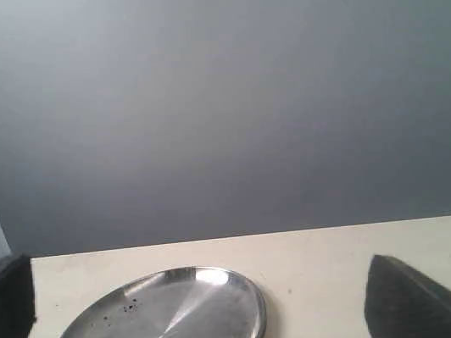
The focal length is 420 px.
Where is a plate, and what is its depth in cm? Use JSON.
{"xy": [158, 334], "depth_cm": 49.0}
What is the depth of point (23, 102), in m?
1.000
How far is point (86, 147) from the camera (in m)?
0.985
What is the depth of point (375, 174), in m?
0.801
